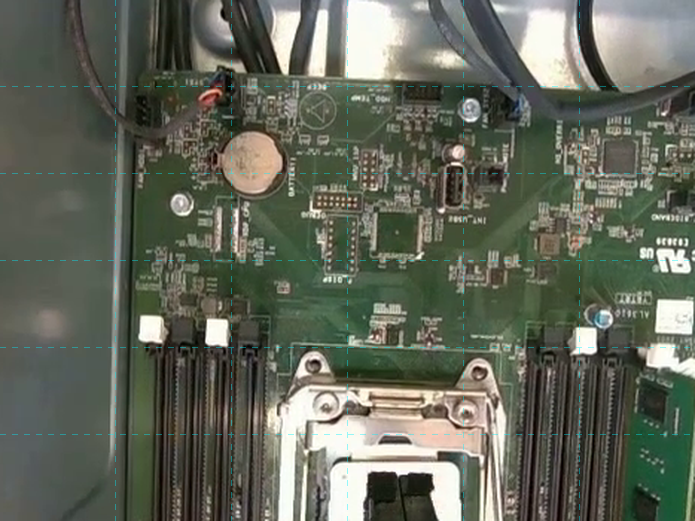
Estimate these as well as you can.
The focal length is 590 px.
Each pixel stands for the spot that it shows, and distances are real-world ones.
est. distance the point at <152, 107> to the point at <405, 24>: 3.6 in
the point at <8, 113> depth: 5.2 in
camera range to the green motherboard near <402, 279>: 7.8 in
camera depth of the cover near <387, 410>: 7.6 in
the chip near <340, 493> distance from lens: 7.6 in
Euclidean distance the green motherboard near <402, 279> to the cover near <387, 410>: 1.7 in
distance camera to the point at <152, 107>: 7.5 in
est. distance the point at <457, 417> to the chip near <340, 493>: 1.8 in
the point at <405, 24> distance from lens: 8.3 in
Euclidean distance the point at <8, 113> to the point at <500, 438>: 6.7 in
